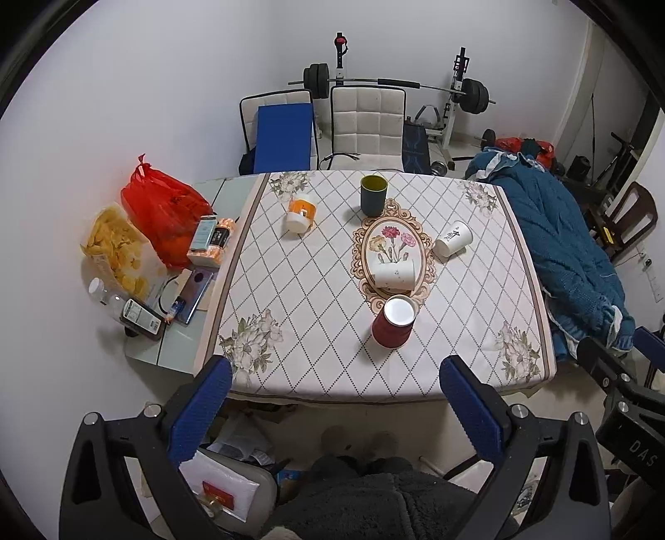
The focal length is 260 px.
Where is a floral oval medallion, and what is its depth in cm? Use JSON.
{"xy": [393, 237], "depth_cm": 66.7}
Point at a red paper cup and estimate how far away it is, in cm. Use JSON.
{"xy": [393, 323], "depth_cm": 43.9}
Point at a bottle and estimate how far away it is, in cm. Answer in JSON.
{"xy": [130, 312], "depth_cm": 43.6}
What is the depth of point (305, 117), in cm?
111.3
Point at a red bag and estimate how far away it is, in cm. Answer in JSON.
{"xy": [165, 209], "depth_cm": 56.7}
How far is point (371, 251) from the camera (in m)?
0.648
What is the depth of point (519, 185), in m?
1.340
